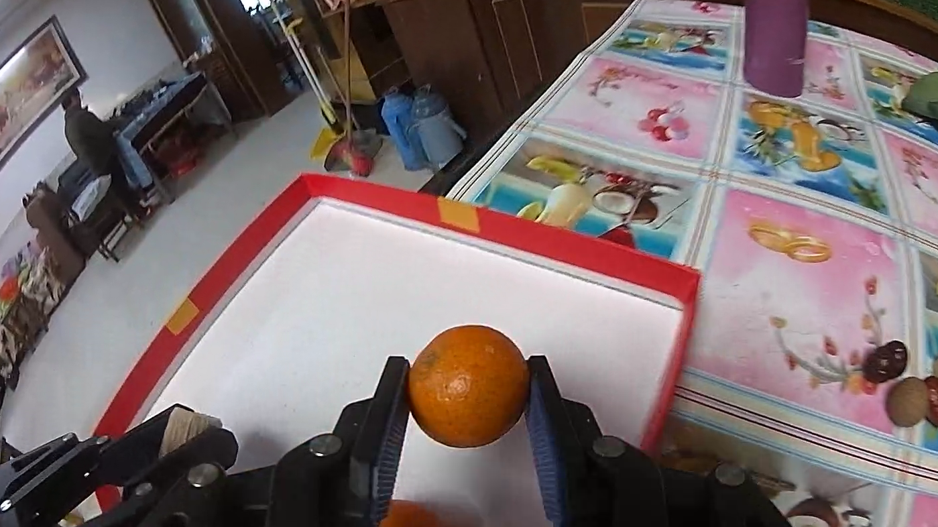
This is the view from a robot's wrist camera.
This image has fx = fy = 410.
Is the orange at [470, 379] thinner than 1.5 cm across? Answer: no
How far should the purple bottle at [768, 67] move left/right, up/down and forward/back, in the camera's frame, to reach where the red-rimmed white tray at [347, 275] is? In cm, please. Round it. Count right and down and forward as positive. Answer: [-33, +18, -2]
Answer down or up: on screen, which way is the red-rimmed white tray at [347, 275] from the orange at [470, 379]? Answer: up
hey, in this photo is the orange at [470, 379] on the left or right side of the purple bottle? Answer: left
